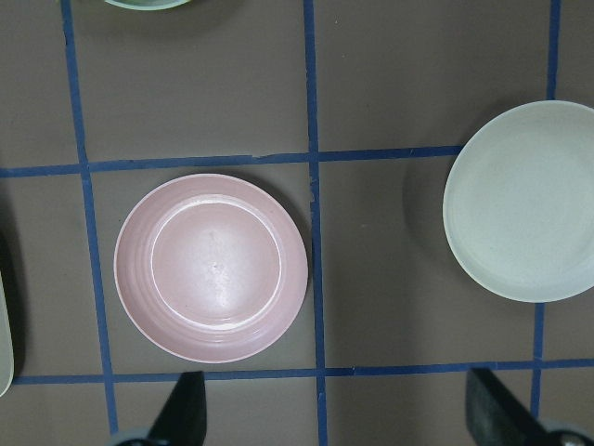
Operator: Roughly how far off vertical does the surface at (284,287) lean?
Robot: Around 70°.
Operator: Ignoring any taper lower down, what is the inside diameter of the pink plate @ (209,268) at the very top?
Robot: Around 19.4cm.
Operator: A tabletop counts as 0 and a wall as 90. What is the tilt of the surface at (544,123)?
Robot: Around 33°.
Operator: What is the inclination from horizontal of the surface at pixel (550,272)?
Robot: Around 15°.
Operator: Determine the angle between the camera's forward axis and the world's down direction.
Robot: Around 9°.
